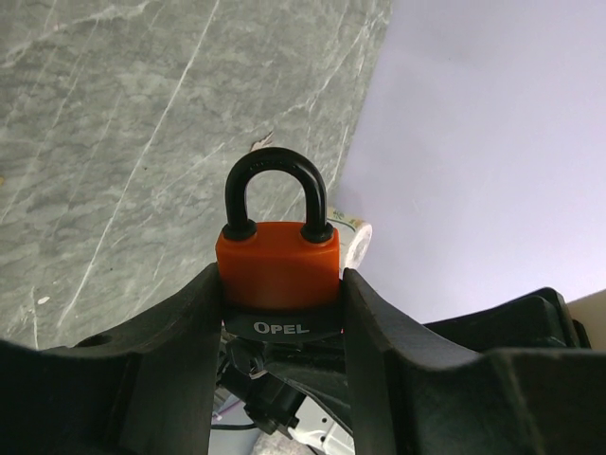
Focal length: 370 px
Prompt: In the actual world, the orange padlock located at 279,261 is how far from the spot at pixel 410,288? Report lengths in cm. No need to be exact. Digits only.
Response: 64

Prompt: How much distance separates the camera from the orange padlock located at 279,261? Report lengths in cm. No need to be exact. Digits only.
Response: 12

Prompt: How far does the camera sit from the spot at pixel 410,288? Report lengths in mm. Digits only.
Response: 718

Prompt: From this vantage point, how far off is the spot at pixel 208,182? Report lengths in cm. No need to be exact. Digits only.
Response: 39

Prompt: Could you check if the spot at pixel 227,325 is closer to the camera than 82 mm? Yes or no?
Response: No

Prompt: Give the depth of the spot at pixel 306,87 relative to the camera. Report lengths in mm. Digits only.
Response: 481

